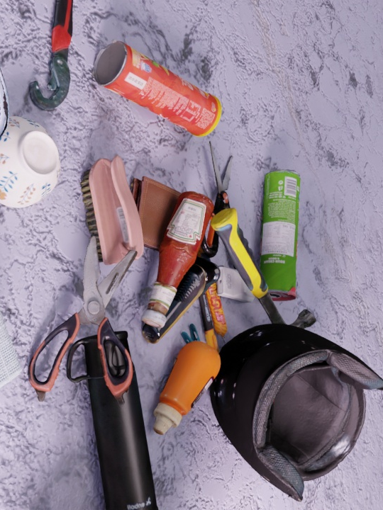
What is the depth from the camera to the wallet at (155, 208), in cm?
99.1
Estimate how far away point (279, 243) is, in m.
1.157
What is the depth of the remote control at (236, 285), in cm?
110.0
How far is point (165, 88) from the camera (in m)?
0.954
